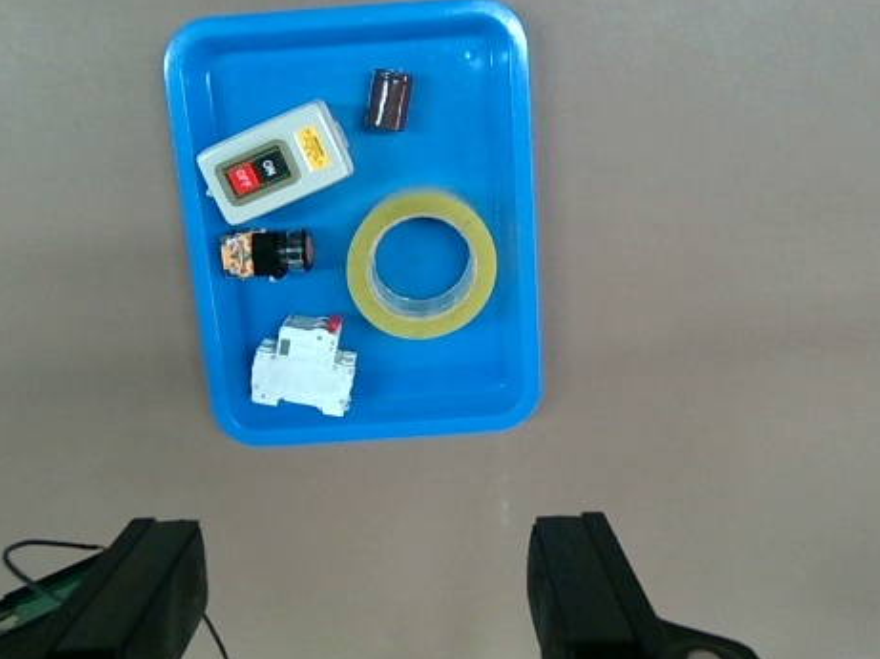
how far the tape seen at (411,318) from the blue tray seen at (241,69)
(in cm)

22.7 cm.

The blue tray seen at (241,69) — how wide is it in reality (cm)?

26.2 cm.

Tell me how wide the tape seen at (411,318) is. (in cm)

10.8 cm.

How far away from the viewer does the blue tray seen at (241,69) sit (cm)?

55.6 cm.

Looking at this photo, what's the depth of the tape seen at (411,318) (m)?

0.557 m.

